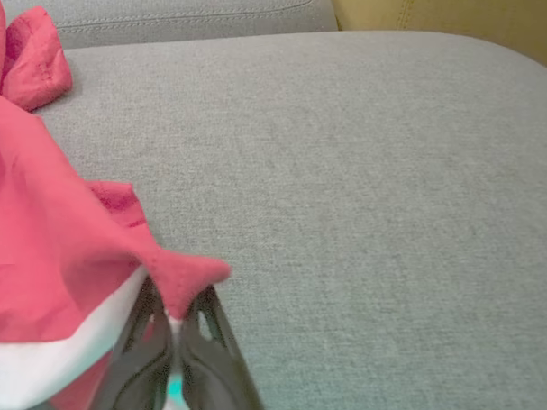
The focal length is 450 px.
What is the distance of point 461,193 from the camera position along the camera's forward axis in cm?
23.4

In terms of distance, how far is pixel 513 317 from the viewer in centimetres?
18.5

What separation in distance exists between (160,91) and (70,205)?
0.171m

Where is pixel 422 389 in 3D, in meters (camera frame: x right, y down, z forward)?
(0.049, 0.062, 0.157)

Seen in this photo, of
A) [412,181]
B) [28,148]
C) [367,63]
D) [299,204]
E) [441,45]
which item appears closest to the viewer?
[28,148]

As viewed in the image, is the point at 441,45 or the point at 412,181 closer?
the point at 412,181

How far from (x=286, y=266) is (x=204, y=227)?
1.54 inches

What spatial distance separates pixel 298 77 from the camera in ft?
0.997

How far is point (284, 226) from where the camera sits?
20.1 centimetres

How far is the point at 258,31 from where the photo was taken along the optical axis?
1.635 ft

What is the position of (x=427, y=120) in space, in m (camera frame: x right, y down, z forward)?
(0.084, -0.046, 0.279)

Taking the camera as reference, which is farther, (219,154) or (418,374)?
(219,154)

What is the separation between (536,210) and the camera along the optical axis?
0.233m

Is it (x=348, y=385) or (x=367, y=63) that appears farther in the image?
(x=367, y=63)

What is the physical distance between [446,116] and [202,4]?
30.9 cm

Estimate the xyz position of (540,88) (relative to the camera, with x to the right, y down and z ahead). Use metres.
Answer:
(0.170, -0.074, 0.337)

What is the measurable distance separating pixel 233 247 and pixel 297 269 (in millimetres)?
28

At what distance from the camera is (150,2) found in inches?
18.65

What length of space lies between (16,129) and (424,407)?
0.179 metres

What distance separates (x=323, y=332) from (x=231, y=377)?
99 mm

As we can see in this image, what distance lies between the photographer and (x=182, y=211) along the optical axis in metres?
0.199

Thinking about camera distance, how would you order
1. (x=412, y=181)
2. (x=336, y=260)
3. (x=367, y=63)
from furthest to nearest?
(x=367, y=63) → (x=412, y=181) → (x=336, y=260)

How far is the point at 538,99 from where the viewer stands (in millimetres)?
321
